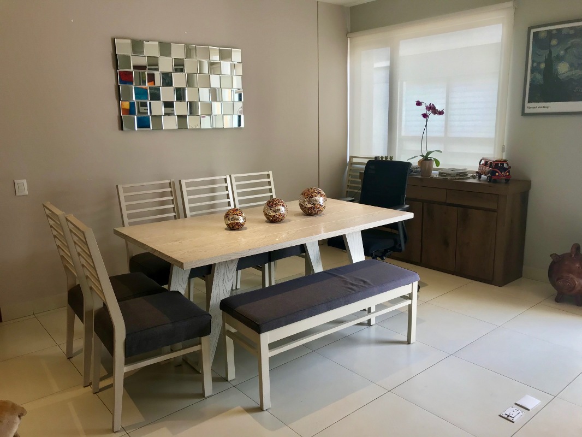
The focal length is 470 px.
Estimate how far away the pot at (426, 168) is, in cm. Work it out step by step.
Edge pixels: (428, 159), (428, 177)
Real span ≈ 16.7 cm
Span in pixels = 177 − 159 = 18 px
Distance = focal length × real span / span in pixels = 470 × 16.7 / 18 = 436.1 cm
